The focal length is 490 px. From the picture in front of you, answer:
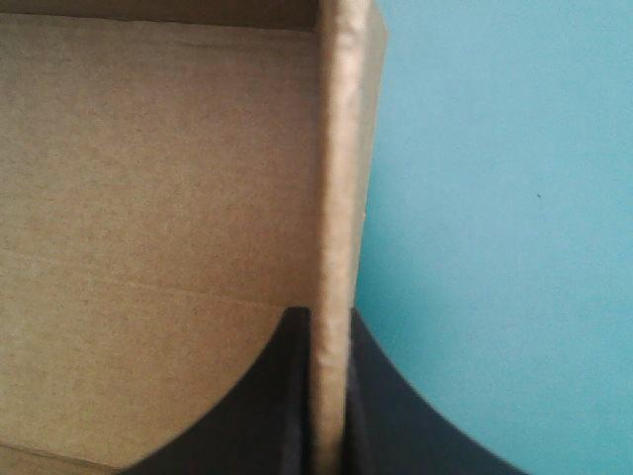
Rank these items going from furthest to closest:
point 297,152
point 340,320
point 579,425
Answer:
1. point 579,425
2. point 297,152
3. point 340,320

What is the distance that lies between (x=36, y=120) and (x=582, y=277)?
0.248m

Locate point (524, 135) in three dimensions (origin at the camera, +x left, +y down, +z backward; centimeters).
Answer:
(-10.7, -4.1, -25.1)

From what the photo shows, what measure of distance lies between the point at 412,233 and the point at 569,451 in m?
0.125

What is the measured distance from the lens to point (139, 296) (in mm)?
182

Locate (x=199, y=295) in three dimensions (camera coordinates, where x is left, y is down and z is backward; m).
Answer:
(0.043, 0.030, -0.181)

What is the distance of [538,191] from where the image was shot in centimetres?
24.8

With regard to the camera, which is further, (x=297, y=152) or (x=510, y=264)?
(x=510, y=264)

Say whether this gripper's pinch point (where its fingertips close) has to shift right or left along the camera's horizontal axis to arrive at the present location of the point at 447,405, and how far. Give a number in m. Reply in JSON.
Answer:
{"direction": "right", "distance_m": 0.062}

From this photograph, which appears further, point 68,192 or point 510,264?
point 510,264

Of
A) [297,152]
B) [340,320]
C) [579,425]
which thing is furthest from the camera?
[579,425]

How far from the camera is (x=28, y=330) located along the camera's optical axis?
0.612ft

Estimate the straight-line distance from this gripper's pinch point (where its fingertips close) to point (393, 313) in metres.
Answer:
0.131

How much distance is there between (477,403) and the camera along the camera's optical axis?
0.778 feet

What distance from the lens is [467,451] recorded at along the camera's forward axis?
65 mm

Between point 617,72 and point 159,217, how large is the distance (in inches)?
9.19

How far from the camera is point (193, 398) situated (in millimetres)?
188

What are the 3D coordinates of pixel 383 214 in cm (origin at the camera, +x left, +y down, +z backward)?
(-3.5, 0.0, -25.0)

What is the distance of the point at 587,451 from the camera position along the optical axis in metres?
0.232

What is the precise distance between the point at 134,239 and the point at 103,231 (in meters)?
0.012

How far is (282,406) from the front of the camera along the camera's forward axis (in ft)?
0.251

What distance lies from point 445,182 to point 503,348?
8.7 centimetres

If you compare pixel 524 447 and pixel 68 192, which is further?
pixel 524 447

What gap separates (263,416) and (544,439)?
0.697 ft

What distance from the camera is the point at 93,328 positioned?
0.184 meters

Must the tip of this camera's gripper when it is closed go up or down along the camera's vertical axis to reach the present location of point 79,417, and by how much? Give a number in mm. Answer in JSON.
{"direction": "down", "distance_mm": 46}

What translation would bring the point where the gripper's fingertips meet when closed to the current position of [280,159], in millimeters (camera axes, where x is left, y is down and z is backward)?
(14, -52, -53)
